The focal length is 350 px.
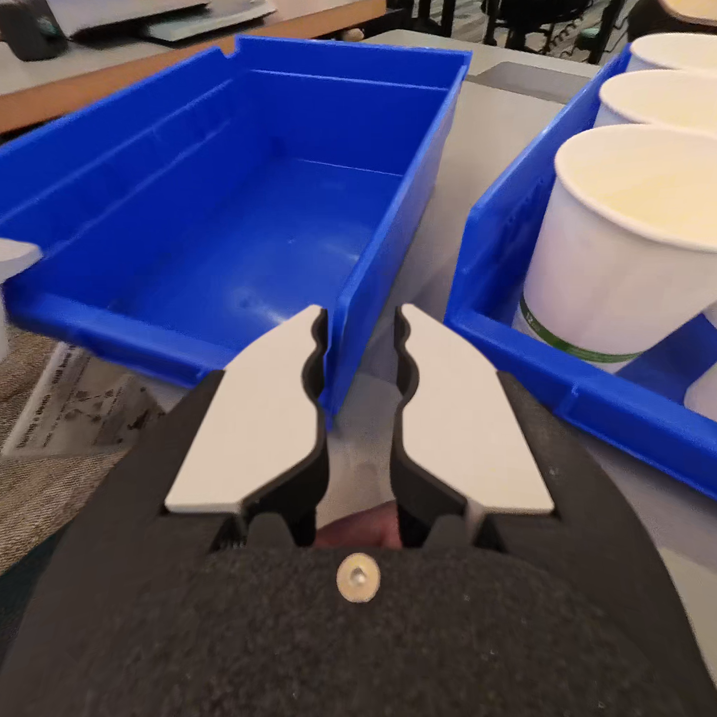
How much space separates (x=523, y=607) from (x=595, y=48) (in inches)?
109.83

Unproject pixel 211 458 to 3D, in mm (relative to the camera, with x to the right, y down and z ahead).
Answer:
(-29, 19, 72)

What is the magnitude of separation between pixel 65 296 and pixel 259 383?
0.213 m

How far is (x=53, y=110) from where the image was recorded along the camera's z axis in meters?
0.403

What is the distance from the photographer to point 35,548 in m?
0.237

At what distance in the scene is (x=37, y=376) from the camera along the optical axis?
1118 millimetres

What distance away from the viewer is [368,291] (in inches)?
5.91

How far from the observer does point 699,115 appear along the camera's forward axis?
0.162 meters

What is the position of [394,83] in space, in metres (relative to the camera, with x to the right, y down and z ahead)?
(0.031, -0.235, 0.281)

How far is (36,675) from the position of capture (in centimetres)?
4.7

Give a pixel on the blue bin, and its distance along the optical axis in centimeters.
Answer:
(510, 211), 17.1 centimeters

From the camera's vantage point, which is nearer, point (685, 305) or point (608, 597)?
point (608, 597)

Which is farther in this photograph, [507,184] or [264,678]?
[507,184]

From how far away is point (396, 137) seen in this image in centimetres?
30.9

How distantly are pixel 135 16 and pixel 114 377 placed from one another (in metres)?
0.517

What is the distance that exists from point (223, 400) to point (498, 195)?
13.8 centimetres

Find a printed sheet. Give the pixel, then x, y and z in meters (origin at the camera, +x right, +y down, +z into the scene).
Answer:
[76,406], at (-0.391, 0.062, 0.498)

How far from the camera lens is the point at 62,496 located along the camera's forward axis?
910 mm

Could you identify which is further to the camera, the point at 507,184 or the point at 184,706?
the point at 507,184

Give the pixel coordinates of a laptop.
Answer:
(135,13)
